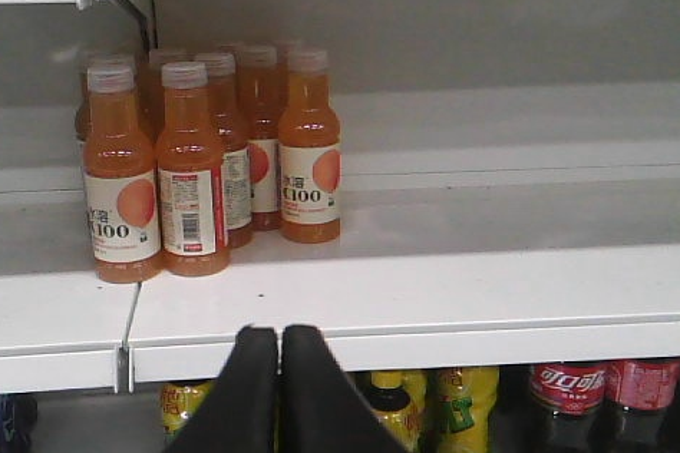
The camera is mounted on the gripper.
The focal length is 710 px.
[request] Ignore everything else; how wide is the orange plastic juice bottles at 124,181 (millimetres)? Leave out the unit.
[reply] 63
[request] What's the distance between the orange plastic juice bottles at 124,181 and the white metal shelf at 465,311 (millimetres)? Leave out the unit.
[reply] 317
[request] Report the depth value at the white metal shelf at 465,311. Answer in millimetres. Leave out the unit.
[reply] 605
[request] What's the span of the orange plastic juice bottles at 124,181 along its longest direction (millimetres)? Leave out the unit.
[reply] 203
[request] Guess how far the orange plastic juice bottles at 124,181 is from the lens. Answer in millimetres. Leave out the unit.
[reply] 630
